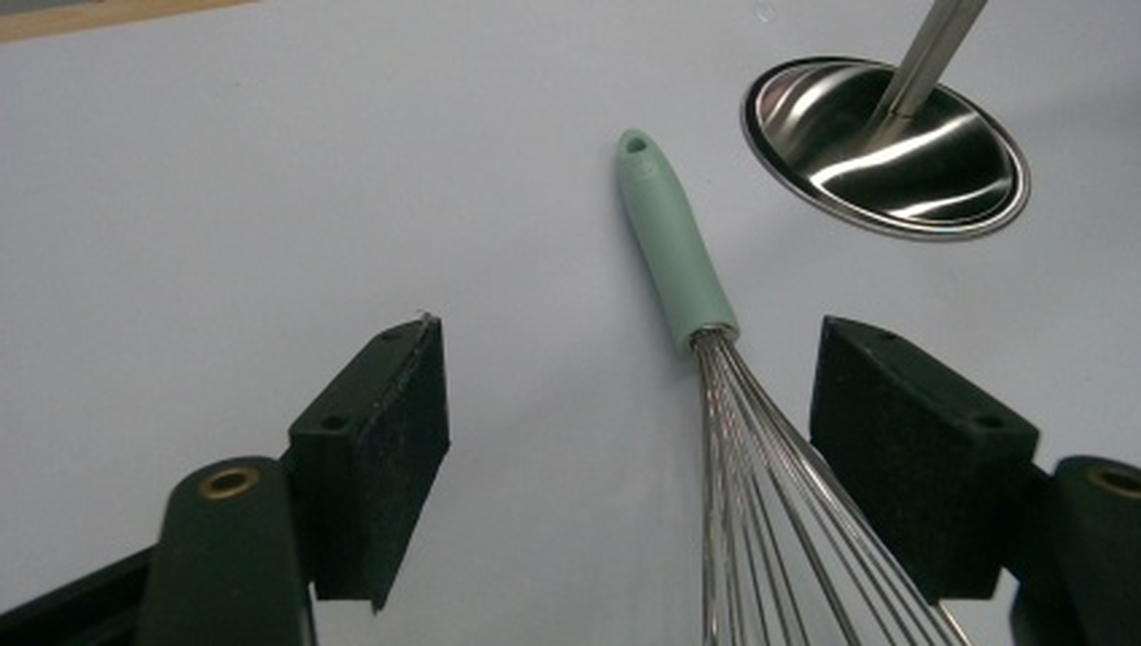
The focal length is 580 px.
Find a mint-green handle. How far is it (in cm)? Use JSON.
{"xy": [687, 283], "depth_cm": 20.3}
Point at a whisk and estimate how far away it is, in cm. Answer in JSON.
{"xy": [805, 585], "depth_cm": 16.7}
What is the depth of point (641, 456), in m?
0.19
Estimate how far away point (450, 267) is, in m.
0.23
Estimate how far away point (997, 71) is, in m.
0.35
